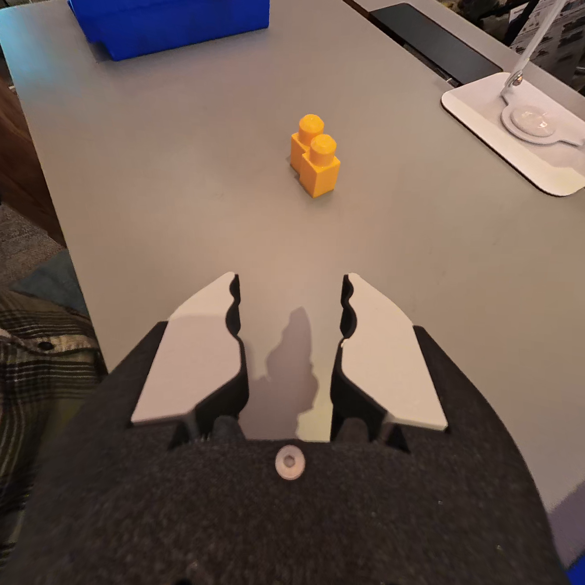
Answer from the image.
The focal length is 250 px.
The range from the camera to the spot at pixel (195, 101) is 35 cm.
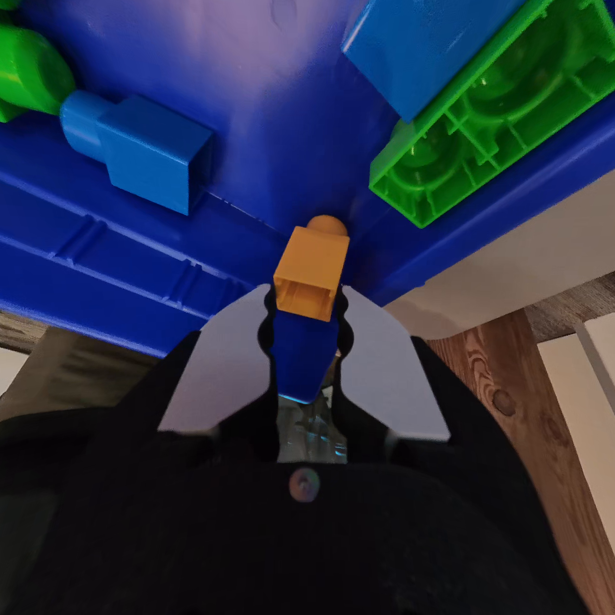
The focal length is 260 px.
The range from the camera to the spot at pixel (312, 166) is 14 cm.
